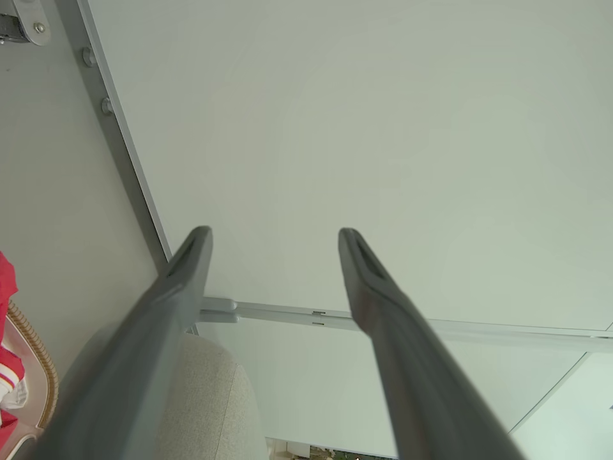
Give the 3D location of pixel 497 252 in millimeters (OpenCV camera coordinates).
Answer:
(402, 47, 705)

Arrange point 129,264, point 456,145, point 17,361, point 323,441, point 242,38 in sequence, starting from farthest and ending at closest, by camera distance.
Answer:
point 323,441
point 129,264
point 456,145
point 242,38
point 17,361

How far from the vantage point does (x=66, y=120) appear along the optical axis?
511 mm

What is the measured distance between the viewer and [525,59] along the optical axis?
1.538 feet

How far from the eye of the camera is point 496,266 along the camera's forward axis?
2.402ft

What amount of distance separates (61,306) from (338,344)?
74.7 cm

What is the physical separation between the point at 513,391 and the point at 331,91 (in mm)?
1069

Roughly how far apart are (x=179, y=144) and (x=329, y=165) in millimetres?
305

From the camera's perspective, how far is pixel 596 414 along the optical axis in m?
1.074

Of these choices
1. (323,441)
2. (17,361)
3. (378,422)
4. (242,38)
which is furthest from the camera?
(323,441)

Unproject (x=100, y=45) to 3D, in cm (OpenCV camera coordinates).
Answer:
(-35.8, -32.6, 48.5)

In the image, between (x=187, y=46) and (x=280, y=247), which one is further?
(x=280, y=247)

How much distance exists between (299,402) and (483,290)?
0.850 meters

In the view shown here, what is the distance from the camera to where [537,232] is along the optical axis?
0.661 metres

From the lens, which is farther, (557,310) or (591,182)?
(557,310)

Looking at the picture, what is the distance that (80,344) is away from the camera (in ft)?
1.906

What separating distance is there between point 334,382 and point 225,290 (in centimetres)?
55.1

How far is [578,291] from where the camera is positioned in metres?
0.754

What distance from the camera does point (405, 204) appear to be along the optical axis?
65.0 centimetres

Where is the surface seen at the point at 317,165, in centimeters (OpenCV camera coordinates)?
(2.1, -12.6, 61.0)

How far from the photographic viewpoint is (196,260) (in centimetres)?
8.7

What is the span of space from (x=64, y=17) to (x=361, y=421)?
1.572 meters
